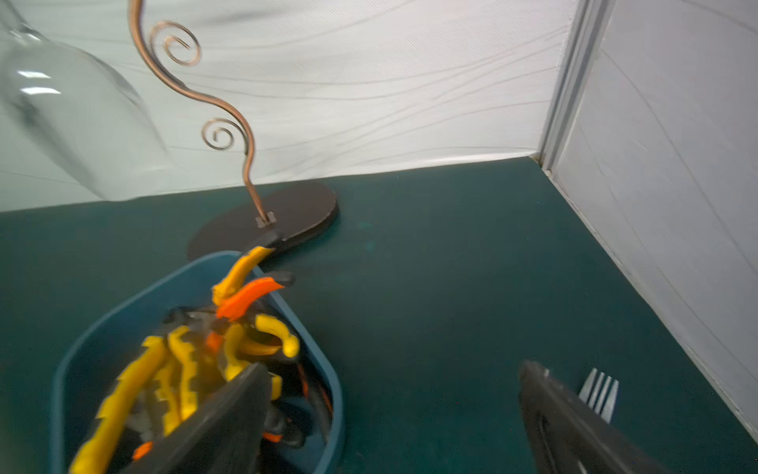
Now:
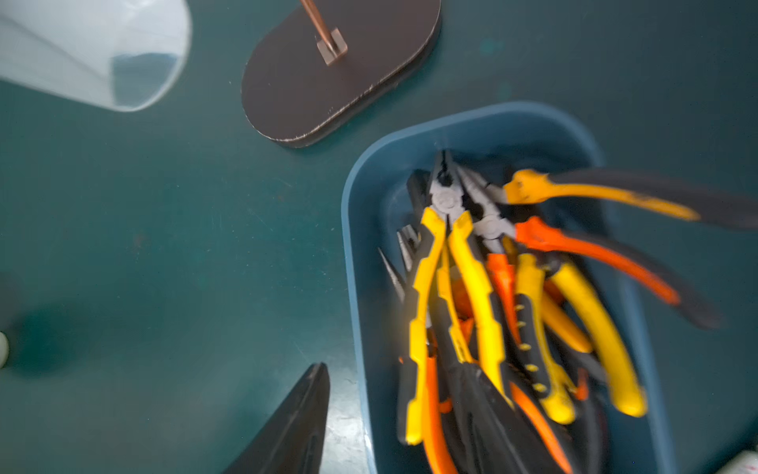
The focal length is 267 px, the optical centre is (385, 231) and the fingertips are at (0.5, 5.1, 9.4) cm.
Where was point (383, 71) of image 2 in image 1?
[294, 232]
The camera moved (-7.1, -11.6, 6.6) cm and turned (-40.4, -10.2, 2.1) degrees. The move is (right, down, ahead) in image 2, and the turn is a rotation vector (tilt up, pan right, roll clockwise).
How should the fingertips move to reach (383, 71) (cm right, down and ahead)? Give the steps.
Same point in image 1: (294, 232)
Lens distortion: small
Corrected for the turn = (294, 232) rotated by (40.4, 10.2, -2.1) degrees = (324, 15)
Shift in x = 324 - 383 = -59 px
Pixels from centre = 324 - 385 = -61 px
Depth = (focal length * move right - pixels from centre * move ahead) / shift = (267 * (-7.1) - (-61) * 6.6) / (-59) = (-1895.7 - (-402.6)) / (-59) = -1493.1 / (-59) = 25.3 cm
Right of the camera ~ -0.2 cm
Down from the camera ~ -14.1 cm
From the fingertips = (right, down, depth) - fingertips = (-0.2, -14.1, 25.3) - (0.5, 5.1, 9.4) = (-0.7, -19.2, 15.9) cm
Between the fingers? no
